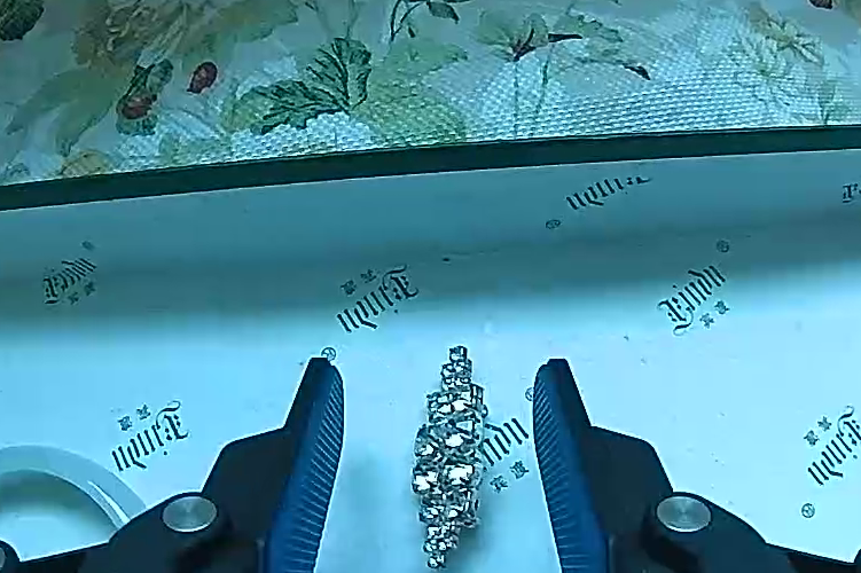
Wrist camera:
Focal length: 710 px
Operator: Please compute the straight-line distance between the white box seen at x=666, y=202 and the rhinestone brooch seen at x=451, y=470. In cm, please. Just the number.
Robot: 7.3
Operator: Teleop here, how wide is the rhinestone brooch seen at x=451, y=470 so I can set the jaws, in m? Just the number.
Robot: 0.014
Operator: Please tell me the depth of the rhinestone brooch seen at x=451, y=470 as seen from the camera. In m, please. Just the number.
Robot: 0.127
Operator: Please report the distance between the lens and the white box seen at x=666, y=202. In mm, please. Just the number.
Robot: 150
